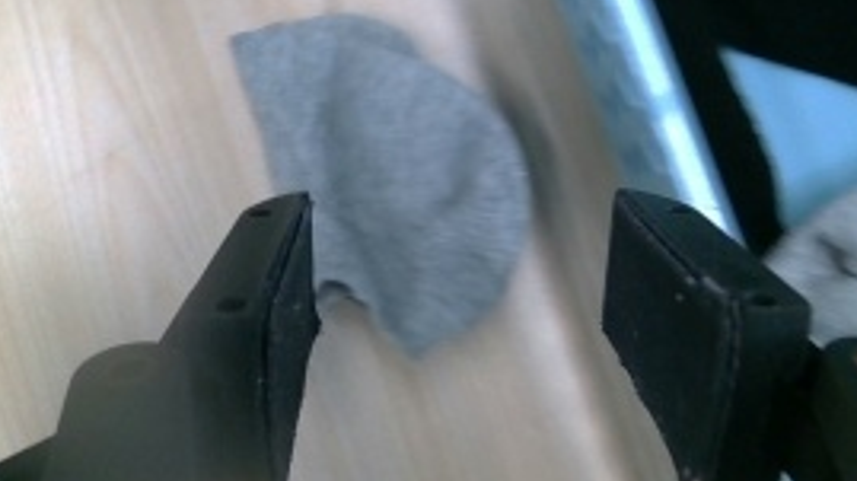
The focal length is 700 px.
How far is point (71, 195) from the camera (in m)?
0.215
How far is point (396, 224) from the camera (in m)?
0.186
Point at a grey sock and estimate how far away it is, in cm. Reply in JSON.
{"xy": [390, 141], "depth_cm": 18.6}
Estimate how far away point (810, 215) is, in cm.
18.9
